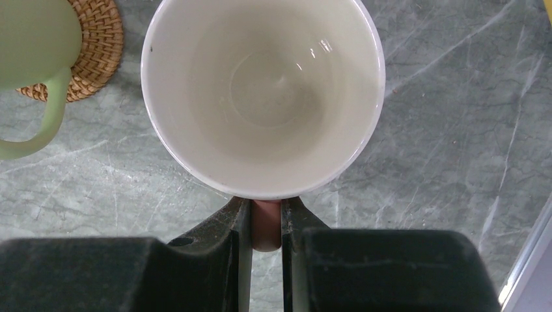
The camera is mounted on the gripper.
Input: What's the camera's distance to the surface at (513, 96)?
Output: 20.7 centimetres
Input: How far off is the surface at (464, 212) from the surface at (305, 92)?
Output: 17.8 centimetres
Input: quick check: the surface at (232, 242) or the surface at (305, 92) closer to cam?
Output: the surface at (232, 242)
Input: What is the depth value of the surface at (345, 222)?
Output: 22.5 centimetres
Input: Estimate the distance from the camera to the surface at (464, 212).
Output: 22.5 centimetres
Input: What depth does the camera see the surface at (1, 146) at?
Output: 11.9 centimetres
